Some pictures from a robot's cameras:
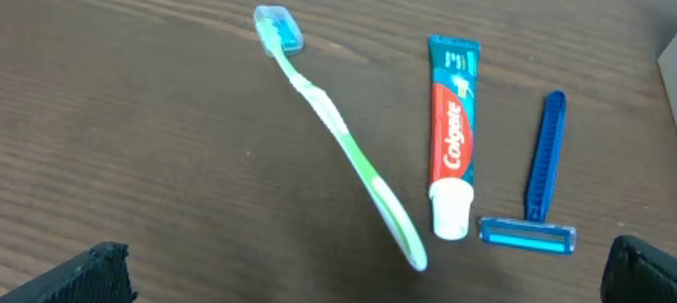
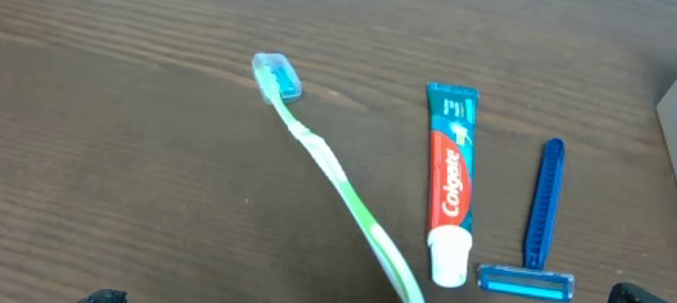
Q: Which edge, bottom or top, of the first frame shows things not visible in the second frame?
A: bottom
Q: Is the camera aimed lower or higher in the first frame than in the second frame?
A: lower
